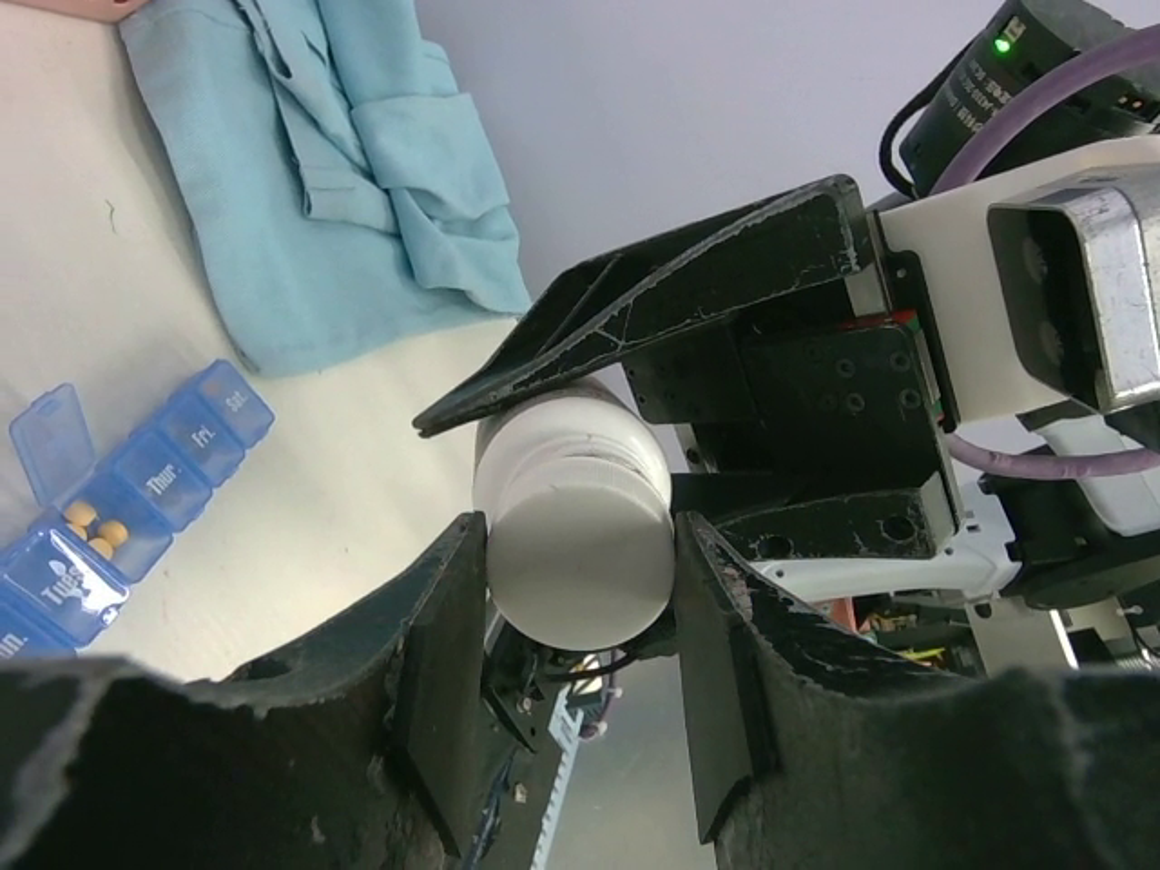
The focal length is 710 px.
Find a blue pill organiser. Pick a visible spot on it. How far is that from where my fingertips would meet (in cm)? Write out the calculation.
Where the fingertips would meet: at (579, 525), depth: about 14.9 cm
Blue pill organiser: at (154, 484), depth: about 27.8 cm
Ahead = object depth - fingertip depth = 27.8 - 14.9 = 12.9 cm
Right of the fingertips: about -17.1 cm
Down from the fingertips: about 0.1 cm
Distance = sqrt(ahead^2 + right^2 + down^2) = sqrt(12.9^2 + (-17.1)^2 + 0.1^2) = 21.4 cm
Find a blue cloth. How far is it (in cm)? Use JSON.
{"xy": [328, 149], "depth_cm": 47.0}
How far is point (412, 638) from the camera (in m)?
0.084
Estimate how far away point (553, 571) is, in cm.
13.9
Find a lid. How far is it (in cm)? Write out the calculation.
Pixel: (49, 434)
Edge pixels: (21, 458), (88, 431)
Size in pixels = sqrt((88 - 21)^2 + (458 - 431)^2) = 72 px
Real size: about 2.5 cm
Distance from the camera = focal length * real size / size in pixels = 710 * 2.5 / 72 = 24.7 cm
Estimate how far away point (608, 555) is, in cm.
13.8
